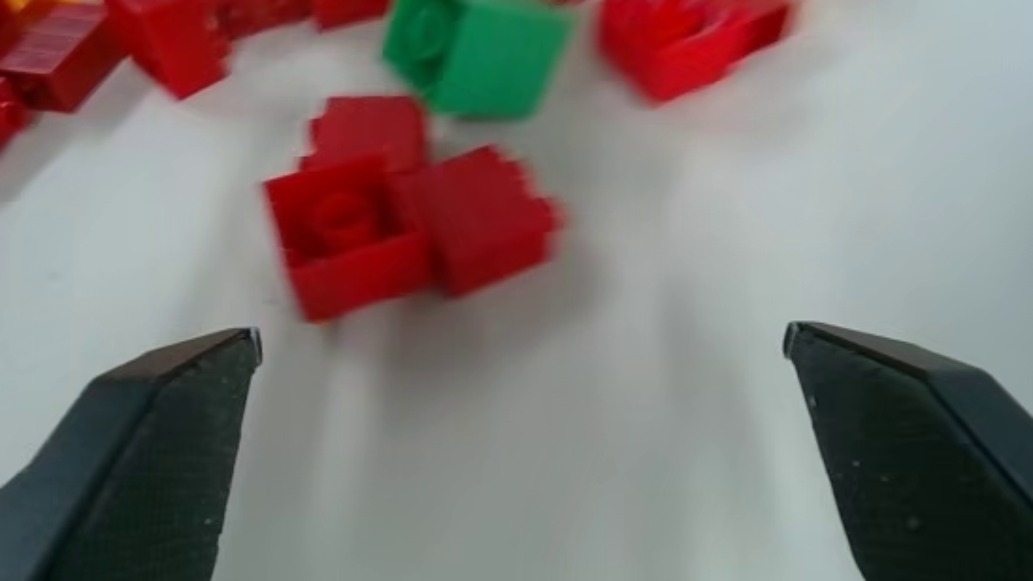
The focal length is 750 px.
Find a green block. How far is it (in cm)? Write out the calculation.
Pixel: (475, 42)
Edges: (390, 16), (554, 65)
Span in pixels = sqrt((554 - 390)^2 + (65 - 16)^2) = 171 px
Real span: about 4.8 cm
Distance from the camera = focal length * real span / span in pixels = 750 * 4.8 / 171 = 21.1 cm
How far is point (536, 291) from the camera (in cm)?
18.0
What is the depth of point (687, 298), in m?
0.18
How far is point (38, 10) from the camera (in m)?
0.23
